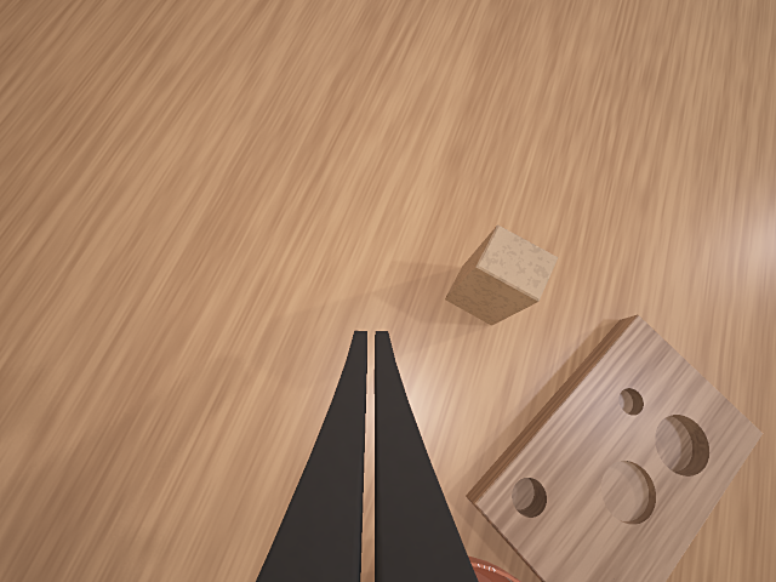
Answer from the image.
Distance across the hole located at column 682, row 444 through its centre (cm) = 2.7 cm
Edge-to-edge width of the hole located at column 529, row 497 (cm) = 1.6 cm
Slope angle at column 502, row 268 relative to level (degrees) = 0°
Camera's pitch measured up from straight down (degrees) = 17°
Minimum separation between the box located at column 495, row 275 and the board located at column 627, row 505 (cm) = 4.7 cm
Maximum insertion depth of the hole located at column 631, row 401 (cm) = 0.7 cm
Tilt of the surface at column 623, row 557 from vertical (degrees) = 90°
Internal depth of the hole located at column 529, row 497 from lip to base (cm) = 1.2 cm
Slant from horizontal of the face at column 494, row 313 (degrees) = 90°
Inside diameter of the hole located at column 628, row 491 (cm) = 2.6 cm
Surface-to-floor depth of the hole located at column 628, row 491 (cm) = 0.4 cm
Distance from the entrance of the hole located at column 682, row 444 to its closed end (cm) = 0.9 cm
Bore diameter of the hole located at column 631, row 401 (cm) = 1.3 cm
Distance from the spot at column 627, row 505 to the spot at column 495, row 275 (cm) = 12.7 cm
